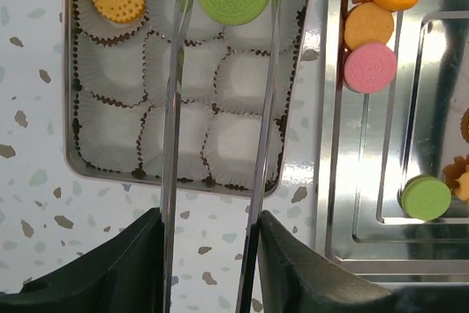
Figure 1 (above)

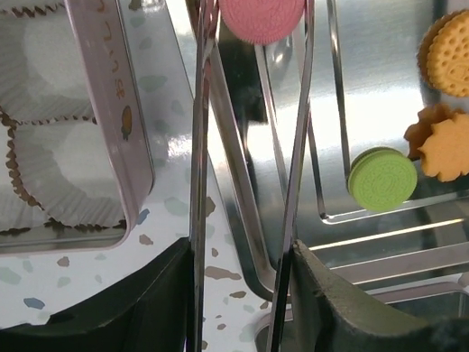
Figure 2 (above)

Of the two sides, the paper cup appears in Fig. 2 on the left.
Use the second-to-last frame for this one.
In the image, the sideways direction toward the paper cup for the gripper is left.
